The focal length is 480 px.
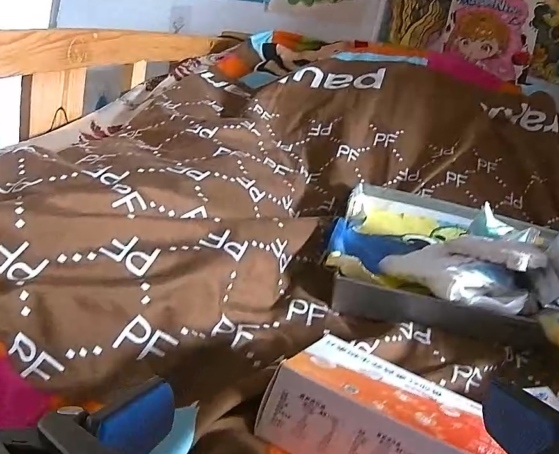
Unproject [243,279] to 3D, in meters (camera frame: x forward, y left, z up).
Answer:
(0.351, 0.027, -0.038)

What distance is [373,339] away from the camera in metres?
0.339

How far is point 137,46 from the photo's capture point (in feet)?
2.424

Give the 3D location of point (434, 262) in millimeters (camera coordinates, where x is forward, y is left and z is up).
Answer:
(404, -135, -30)

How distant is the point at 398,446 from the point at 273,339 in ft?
0.481

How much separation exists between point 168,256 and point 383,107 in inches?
21.31

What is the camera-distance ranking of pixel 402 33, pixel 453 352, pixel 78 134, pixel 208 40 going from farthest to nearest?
pixel 402 33, pixel 208 40, pixel 78 134, pixel 453 352

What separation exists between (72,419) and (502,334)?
14.66 inches

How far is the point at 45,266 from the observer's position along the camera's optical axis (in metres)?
0.263

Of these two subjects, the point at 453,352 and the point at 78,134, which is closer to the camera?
the point at 453,352

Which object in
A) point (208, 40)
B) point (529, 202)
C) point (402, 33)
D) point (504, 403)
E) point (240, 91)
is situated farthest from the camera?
point (402, 33)

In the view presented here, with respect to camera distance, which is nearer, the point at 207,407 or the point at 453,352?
the point at 207,407

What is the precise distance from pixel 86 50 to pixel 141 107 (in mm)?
126

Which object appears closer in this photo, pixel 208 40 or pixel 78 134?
pixel 78 134

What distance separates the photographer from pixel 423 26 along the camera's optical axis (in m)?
1.140

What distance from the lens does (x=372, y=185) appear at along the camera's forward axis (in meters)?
0.652

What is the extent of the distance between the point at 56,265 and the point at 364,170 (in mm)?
477

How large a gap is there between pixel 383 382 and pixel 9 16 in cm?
181.0

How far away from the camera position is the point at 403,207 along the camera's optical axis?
0.609 m

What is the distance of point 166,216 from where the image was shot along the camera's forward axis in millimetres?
338

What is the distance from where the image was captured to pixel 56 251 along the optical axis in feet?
0.879

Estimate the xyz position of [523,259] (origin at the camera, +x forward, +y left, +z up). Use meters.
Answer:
(0.369, -0.206, -0.025)

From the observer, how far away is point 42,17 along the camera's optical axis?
4.539 ft
